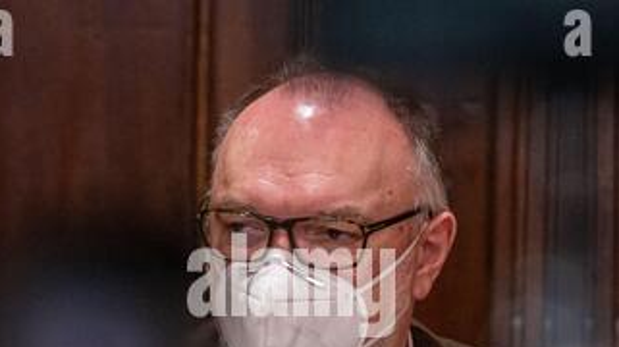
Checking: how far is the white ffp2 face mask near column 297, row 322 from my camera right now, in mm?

Roughly 1176 mm from the viewpoint.

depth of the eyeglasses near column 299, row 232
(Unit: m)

It's about 1.18 m away.

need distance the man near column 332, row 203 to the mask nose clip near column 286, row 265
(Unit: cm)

roughly 5 cm

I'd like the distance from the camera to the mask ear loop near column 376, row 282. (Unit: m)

Estimated at 1.19 m.

